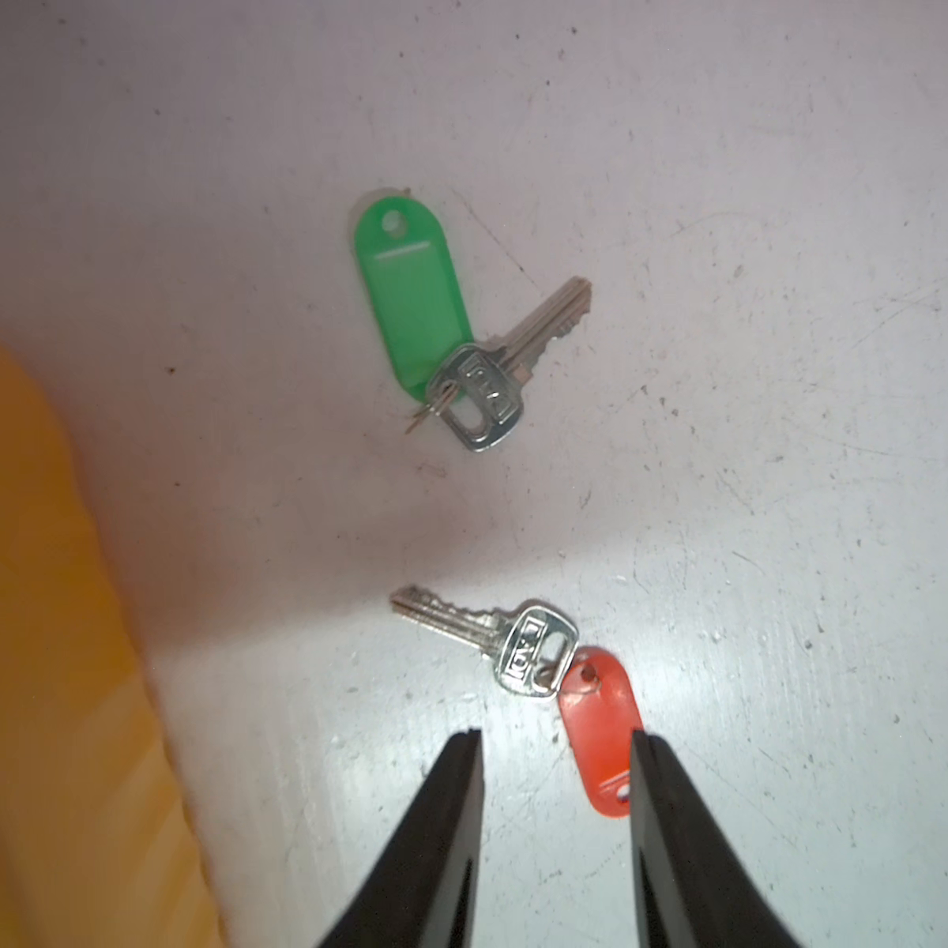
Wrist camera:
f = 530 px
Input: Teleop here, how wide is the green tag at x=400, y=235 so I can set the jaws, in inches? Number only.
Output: 0.9
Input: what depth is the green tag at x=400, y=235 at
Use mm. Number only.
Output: 130
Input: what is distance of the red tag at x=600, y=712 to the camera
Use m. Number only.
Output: 0.155
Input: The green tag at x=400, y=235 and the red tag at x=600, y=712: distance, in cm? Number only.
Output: 13.3
